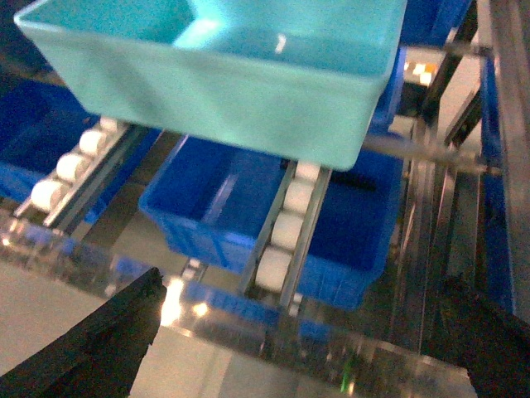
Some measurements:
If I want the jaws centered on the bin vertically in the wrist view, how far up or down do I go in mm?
Looks like 29 millimeters up.
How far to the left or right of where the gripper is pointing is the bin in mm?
Roughly 49 millimeters to the left for the bin.
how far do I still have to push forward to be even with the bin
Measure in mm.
197 millimeters along the approach axis.
